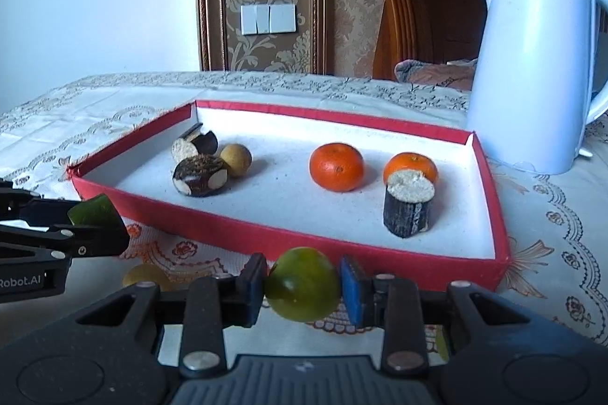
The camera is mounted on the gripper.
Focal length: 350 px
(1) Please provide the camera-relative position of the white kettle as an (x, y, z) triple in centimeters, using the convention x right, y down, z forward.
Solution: (23.7, -7.0, 29.7)
